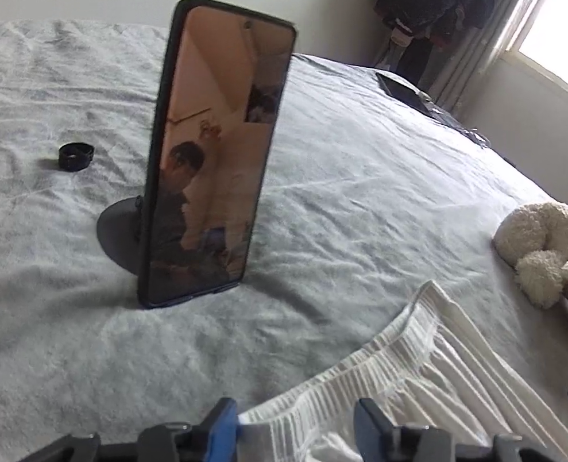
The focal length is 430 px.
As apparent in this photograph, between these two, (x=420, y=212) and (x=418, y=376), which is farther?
(x=420, y=212)

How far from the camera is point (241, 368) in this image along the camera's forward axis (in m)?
0.209

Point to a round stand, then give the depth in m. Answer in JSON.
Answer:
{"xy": [119, 233], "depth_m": 0.268}

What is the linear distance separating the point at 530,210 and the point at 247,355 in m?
0.503

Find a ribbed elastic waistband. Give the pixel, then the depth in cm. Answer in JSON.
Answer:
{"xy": [393, 355], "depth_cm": 24.3}

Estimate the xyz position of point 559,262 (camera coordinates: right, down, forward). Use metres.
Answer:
(0.340, 0.025, 0.453)

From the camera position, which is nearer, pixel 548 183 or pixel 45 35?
pixel 45 35

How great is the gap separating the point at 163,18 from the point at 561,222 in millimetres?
1480

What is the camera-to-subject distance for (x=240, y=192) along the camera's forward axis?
24.6cm

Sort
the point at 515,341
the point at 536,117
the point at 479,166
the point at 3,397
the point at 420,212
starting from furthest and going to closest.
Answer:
the point at 536,117 → the point at 479,166 → the point at 420,212 → the point at 515,341 → the point at 3,397

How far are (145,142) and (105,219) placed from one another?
13.0cm

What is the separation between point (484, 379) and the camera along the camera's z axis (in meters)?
0.260

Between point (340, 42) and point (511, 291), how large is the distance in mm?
2123

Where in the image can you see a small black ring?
(75,156)

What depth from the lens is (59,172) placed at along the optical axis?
0.292m

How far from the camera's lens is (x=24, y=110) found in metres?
0.350

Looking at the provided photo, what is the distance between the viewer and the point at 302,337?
0.242 meters

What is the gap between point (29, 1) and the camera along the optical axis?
40.31 inches

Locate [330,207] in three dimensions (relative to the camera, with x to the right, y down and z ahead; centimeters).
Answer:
(4.3, -2.3, 40.4)

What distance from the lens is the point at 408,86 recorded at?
1.496 m
